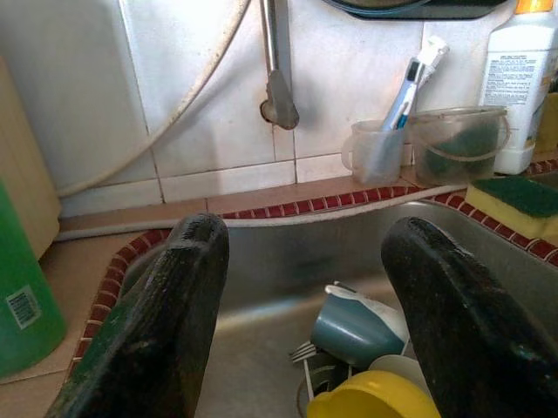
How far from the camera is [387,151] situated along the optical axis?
0.461 metres

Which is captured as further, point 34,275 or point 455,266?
point 34,275

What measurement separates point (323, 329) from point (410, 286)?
0.315 meters

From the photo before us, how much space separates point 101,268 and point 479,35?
22.49 inches

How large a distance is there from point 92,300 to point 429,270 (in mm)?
304

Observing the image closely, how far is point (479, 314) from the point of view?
2.49 inches

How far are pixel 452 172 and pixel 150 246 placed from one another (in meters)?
0.372

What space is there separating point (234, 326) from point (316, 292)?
120 millimetres

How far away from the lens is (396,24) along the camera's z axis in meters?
0.463

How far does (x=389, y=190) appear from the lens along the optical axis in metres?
0.472

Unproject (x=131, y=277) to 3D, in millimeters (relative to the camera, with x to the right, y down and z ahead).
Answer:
(-156, 73, 360)

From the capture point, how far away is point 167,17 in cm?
39.6

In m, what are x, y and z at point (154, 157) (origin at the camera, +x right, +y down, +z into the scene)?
(-0.165, -0.063, 0.451)

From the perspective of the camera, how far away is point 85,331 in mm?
268

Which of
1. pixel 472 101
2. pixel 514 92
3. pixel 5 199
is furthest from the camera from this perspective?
pixel 472 101

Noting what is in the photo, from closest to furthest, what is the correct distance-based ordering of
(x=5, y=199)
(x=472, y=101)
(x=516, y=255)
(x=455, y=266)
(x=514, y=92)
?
(x=455, y=266) < (x=5, y=199) < (x=516, y=255) < (x=514, y=92) < (x=472, y=101)

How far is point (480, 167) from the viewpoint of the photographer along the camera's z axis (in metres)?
0.432

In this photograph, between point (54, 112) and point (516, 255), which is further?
point (54, 112)

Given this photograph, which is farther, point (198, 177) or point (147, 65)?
point (198, 177)

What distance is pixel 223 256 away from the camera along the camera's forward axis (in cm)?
10.0

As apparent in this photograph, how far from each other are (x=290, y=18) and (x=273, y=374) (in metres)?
0.425

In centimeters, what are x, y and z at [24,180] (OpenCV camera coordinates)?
(-24.2, -2.4, 32.7)

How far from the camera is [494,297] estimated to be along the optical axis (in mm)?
66
